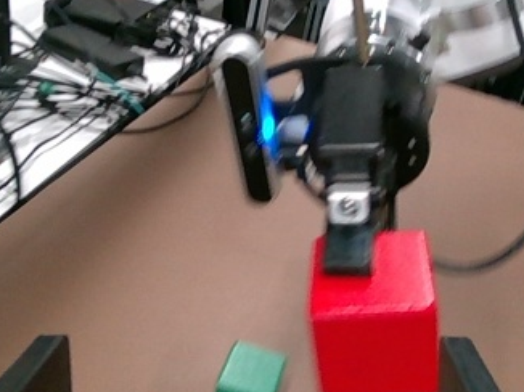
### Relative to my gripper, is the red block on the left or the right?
right

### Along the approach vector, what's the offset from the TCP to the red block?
14.2 centimeters

